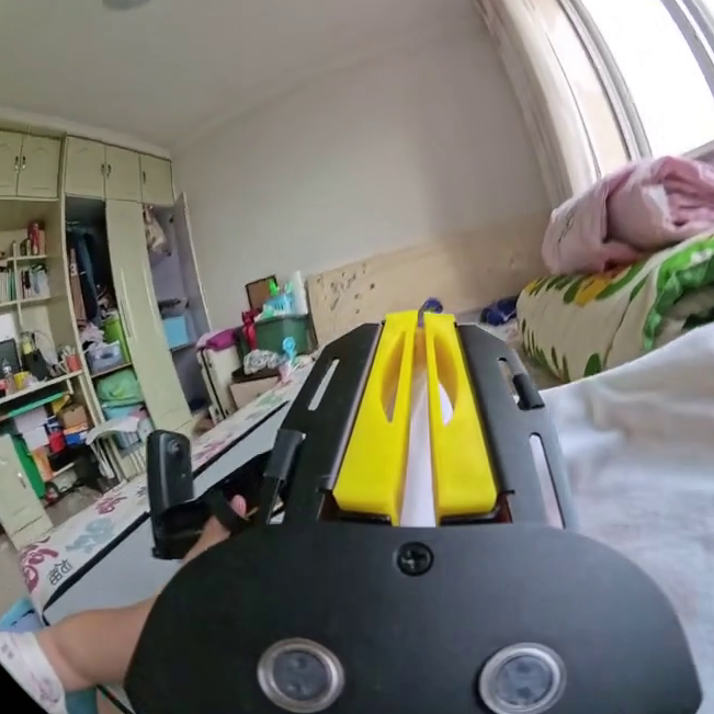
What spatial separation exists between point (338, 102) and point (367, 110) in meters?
0.391

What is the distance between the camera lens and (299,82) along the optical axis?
9.124ft

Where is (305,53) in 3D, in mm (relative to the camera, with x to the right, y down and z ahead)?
(-754, -3225, 2347)

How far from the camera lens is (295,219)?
10.737ft

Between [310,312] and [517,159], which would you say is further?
[310,312]

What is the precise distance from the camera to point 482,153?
2.406m

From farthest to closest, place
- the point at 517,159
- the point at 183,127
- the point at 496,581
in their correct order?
1. the point at 183,127
2. the point at 517,159
3. the point at 496,581

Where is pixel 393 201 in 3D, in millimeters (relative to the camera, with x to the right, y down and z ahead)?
(329, -1583, 2881)

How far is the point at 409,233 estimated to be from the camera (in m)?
2.927

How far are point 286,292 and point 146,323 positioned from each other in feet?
6.225

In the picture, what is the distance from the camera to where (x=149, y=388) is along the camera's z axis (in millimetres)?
3397

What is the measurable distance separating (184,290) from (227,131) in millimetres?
2235

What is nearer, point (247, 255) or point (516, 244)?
point (516, 244)

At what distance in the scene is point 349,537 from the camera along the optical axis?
0.176ft

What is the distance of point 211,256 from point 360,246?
2.057 metres

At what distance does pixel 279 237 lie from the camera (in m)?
3.391

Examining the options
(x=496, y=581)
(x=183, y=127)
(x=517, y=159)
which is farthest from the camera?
(x=183, y=127)

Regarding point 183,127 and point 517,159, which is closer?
point 517,159

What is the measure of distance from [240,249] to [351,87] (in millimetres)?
2301

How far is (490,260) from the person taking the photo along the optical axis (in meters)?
2.740

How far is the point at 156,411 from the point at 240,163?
3177 millimetres

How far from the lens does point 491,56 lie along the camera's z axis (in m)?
1.967

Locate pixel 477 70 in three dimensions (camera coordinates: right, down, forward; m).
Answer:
(1.085, -2.882, 2.091)
